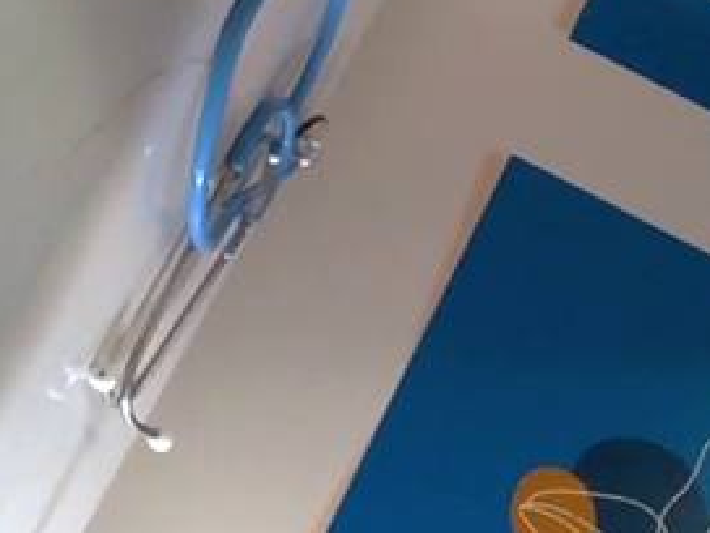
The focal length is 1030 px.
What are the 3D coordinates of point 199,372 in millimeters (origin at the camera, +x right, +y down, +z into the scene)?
(-103, 71, 694)

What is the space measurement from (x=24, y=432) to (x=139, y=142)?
0.120 m

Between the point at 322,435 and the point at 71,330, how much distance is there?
0.323m

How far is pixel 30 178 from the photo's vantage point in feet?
0.960

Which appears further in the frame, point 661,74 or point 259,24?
point 661,74

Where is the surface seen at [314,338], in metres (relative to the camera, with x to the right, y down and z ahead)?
(-0.027, 0.050, 0.710)

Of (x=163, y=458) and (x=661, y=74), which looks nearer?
(x=163, y=458)

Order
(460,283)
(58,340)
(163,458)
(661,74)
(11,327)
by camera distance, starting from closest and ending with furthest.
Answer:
1. (11,327)
2. (58,340)
3. (163,458)
4. (460,283)
5. (661,74)

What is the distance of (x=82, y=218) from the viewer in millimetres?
345

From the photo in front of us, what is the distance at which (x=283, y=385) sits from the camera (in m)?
0.698

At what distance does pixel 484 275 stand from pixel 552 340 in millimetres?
67

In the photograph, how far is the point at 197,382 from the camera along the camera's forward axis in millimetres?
692

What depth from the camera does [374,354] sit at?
2.333 feet

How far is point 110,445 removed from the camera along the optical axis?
544mm

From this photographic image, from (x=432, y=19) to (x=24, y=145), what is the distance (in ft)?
1.838

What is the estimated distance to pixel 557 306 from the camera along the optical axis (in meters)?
0.737

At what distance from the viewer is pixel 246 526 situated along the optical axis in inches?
26.32

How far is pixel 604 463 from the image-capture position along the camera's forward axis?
2.314 feet

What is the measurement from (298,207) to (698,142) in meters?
0.316

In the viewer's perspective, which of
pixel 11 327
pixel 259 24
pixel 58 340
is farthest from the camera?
pixel 259 24

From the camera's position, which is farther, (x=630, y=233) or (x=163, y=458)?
(x=630, y=233)

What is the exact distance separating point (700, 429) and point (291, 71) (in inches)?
15.65

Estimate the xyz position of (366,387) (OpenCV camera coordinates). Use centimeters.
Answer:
(0.9, 8.4, 70.4)
